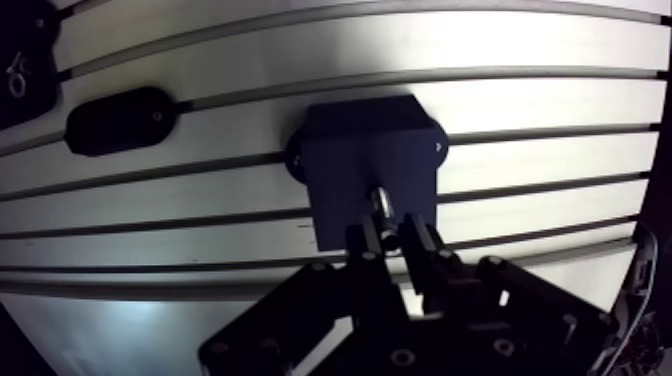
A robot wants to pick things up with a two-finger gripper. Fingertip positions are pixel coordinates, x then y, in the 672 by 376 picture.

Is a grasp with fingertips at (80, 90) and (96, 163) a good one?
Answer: Yes

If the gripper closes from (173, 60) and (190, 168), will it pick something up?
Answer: No

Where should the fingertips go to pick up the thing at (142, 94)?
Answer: [[76, 85], [135, 164]]

